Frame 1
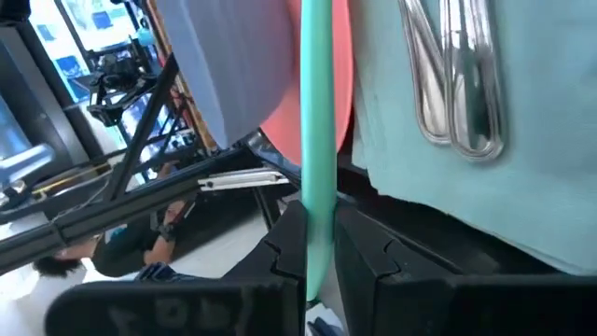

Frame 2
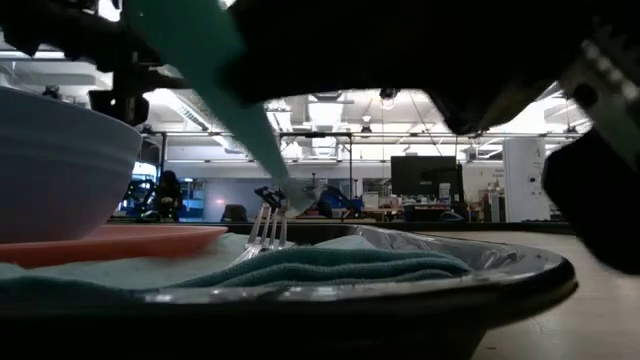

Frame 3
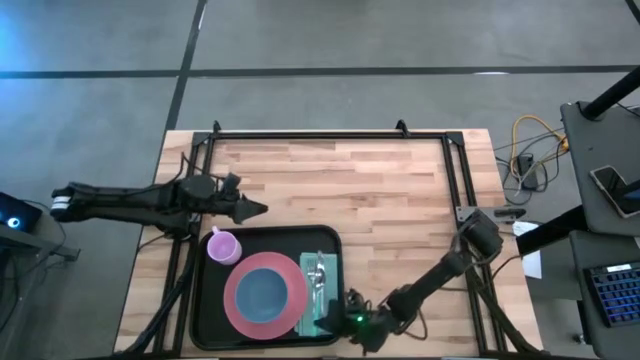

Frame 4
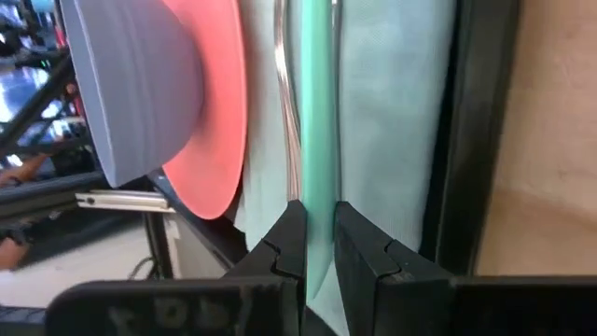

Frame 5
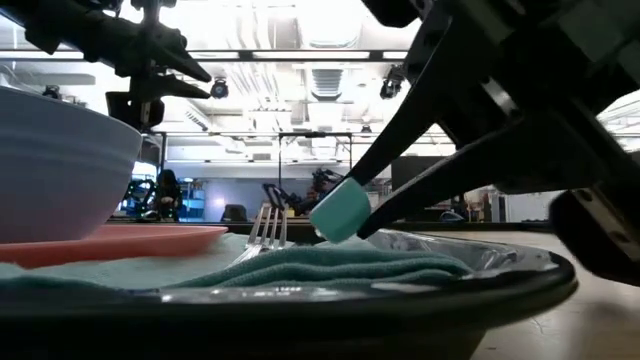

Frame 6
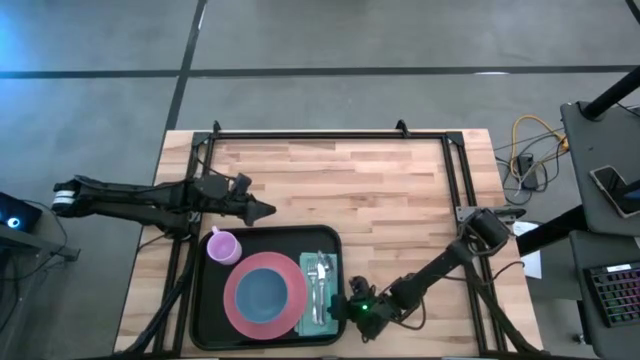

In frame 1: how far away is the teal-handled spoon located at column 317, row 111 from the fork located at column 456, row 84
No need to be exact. 0.05 metres
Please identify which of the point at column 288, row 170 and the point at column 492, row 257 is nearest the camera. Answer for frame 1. The point at column 492, row 257
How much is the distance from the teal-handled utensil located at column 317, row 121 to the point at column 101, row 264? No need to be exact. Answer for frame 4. 3.22 metres
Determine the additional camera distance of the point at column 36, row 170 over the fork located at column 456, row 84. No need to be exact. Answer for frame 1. 2.95 metres
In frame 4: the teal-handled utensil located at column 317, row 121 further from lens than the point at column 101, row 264 No
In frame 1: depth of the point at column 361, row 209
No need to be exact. 0.20 metres
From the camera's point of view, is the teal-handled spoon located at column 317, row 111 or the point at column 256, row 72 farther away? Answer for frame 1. The point at column 256, row 72
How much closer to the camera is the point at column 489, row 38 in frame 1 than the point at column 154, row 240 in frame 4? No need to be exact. 0.42 metres
